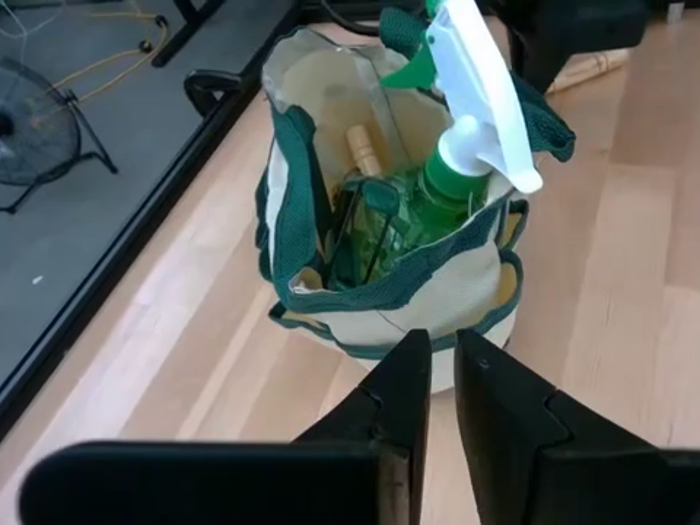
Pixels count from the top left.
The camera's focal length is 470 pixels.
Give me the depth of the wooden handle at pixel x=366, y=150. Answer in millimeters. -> 341
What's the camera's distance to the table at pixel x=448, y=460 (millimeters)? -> 263
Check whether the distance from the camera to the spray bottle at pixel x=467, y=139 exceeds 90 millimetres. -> Yes.
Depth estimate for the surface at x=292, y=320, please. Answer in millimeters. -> 231
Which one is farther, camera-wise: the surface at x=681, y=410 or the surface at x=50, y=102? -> surface at x=50, y=102
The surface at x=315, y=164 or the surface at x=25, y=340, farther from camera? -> surface at x=25, y=340
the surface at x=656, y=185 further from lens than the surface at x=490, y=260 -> Yes.
